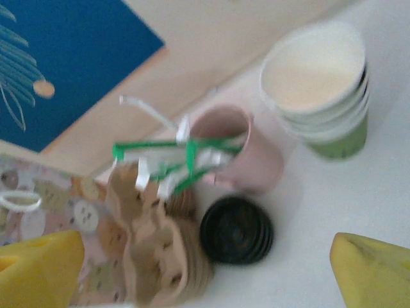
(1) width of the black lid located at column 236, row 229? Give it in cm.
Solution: 10.1 cm.
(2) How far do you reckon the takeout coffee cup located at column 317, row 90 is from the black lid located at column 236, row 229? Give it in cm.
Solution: 20.4 cm.
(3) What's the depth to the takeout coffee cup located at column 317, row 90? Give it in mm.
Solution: 223 mm.
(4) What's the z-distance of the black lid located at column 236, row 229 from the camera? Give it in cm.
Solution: 33.8 cm.
